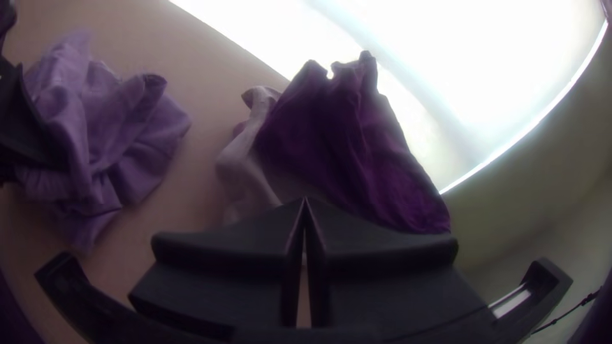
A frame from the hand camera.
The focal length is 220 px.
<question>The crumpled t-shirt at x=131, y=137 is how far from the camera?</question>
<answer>16.6 cm.</answer>
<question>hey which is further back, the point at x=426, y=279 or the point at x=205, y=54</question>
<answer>The point at x=205, y=54 is more distant.</answer>
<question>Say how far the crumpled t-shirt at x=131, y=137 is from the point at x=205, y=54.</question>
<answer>That's roughly 24.4 cm.</answer>
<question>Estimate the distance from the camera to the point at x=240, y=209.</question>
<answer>Roughly 18.5 cm from the viewpoint.</answer>
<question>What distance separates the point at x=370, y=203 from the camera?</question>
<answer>Roughly 22.6 cm.</answer>
